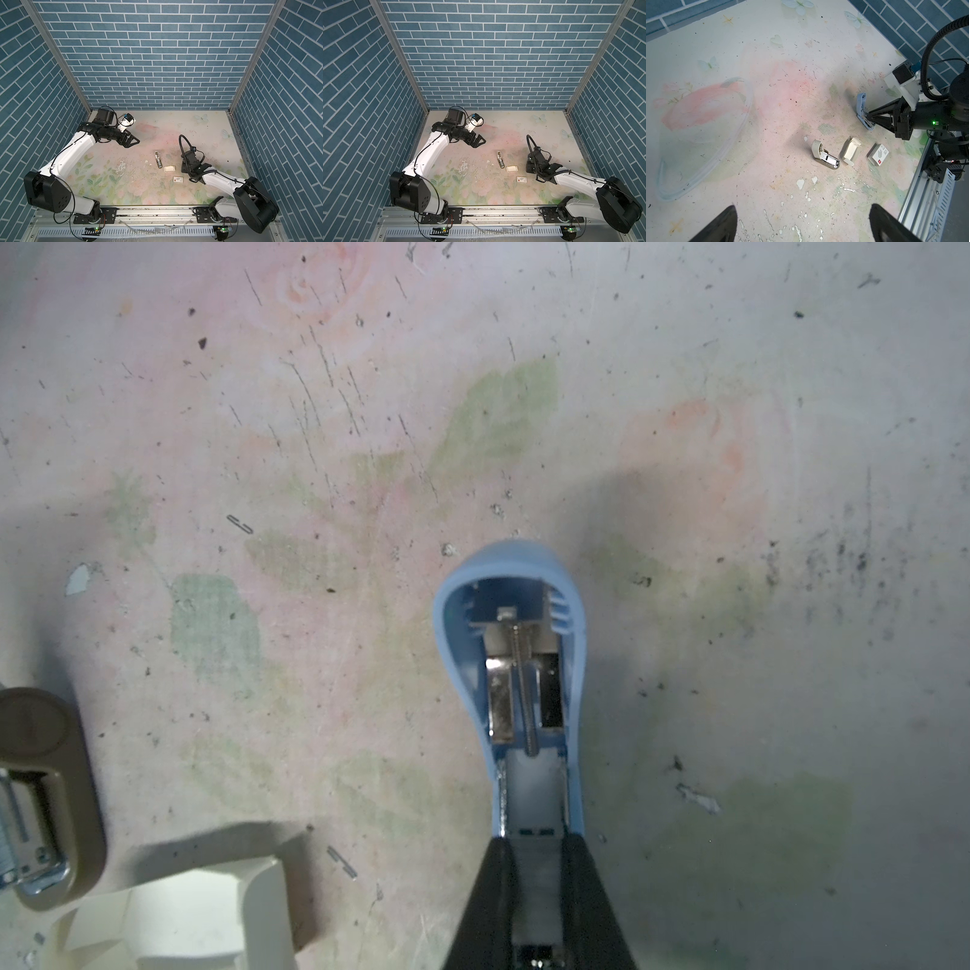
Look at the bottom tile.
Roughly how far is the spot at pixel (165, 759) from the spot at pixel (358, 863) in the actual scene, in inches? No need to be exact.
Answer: Roughly 3 inches in a straight line.
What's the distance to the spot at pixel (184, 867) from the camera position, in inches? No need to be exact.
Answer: 6 inches.
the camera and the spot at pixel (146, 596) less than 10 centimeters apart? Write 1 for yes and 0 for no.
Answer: 0
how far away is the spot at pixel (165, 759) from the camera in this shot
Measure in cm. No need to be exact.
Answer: I'd say 15 centimeters.
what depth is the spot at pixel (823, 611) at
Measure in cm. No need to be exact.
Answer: Roughly 10 centimeters.
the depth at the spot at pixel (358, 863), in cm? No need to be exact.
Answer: 13 centimeters.
